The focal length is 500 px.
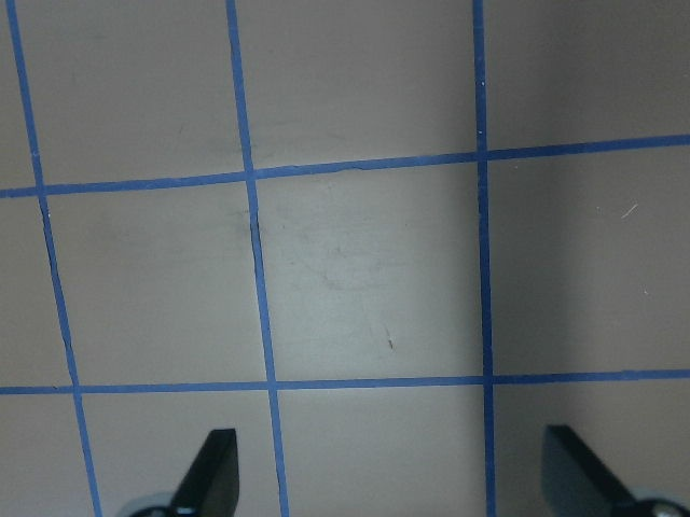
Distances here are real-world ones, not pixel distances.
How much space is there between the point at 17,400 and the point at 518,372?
595 mm

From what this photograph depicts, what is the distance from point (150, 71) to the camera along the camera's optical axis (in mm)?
519

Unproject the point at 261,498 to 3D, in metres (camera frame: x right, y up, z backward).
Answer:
(-0.106, -0.289, -0.597)

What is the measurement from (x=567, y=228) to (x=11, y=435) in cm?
70.1

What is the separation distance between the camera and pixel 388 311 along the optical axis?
539 mm

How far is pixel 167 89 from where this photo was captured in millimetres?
520

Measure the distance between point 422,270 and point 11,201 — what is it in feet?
1.534

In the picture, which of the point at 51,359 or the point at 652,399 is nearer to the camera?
the point at 652,399

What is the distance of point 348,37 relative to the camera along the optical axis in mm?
492

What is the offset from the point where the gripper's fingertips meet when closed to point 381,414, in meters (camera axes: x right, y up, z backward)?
(0.023, -0.118, -0.400)

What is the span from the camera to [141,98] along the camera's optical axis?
0.525 metres

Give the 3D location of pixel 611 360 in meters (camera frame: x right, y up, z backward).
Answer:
(0.274, -0.108, -0.522)

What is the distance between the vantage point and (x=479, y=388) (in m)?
0.543

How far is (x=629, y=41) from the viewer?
0.466 meters

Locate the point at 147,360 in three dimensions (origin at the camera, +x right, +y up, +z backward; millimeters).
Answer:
(-236, -120, -580)

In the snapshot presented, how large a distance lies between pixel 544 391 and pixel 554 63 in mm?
336

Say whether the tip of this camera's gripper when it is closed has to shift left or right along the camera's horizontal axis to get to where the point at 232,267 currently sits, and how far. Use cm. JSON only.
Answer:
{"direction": "left", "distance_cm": 14.1}

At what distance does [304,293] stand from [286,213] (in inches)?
3.51

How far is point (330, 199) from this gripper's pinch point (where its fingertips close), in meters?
0.383

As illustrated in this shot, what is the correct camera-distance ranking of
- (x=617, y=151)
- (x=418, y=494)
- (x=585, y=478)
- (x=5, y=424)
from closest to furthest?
(x=585, y=478) → (x=617, y=151) → (x=418, y=494) → (x=5, y=424)

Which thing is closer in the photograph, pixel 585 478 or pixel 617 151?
pixel 585 478

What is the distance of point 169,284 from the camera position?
56.0cm

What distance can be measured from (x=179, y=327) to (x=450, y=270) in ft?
1.016

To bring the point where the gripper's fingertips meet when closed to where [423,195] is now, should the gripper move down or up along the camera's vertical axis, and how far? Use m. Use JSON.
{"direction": "up", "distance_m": 0.122}

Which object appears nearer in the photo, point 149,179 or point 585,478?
point 585,478

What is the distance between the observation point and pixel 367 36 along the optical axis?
1.608ft

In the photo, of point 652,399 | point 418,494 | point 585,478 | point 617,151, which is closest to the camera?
point 585,478
